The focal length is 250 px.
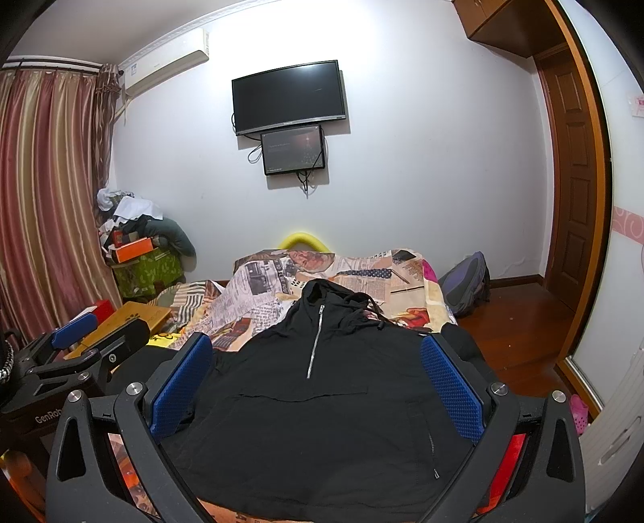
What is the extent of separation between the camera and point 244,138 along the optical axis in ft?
4.845

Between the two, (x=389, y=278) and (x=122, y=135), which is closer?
(x=389, y=278)

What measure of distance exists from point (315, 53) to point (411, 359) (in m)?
1.783

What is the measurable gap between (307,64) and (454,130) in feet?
3.462

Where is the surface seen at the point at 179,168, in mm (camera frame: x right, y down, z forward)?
(-1018, -738, 1580)

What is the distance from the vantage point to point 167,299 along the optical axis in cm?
115.8

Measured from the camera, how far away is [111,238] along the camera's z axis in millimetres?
1388

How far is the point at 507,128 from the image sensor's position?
119.8 cm

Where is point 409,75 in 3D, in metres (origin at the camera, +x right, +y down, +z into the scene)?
(0.629, -1.262, 1.198)

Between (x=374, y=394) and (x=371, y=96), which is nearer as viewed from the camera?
(x=374, y=394)

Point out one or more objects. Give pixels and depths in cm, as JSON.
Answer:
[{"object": "backpack", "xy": [463, 286], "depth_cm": 137.5}, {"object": "black hooded pullover", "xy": [318, 402], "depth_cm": 35.8}]

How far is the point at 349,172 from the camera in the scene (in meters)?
1.500

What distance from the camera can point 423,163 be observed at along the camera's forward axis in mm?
1414

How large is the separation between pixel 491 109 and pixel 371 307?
5.587 feet

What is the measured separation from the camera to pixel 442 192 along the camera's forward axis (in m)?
1.464

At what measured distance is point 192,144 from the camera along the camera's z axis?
1510mm

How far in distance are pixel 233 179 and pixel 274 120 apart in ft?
1.620

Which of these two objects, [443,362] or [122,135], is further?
[122,135]
